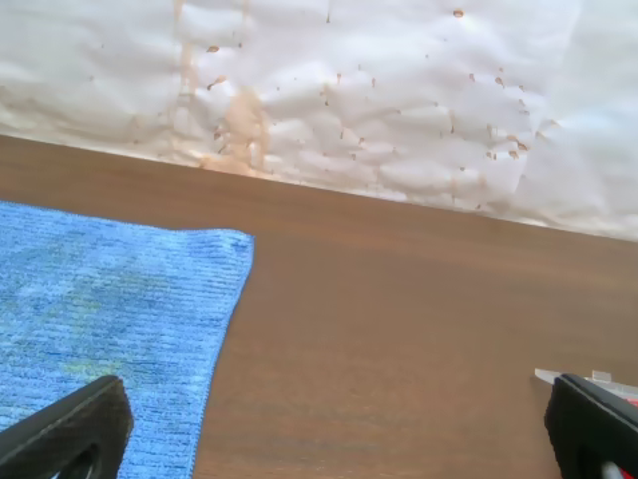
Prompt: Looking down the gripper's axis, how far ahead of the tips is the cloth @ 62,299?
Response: 0.197m

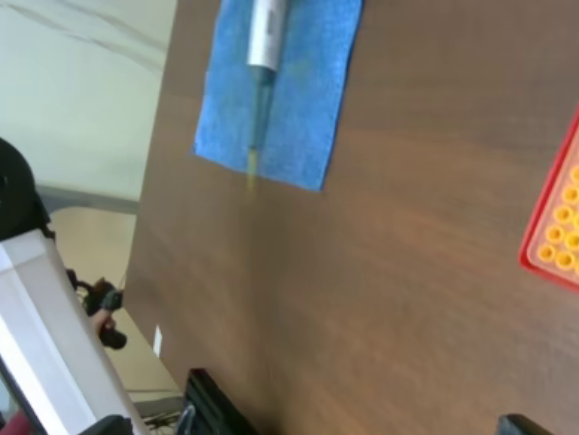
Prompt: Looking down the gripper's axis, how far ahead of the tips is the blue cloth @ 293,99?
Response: 0.429m

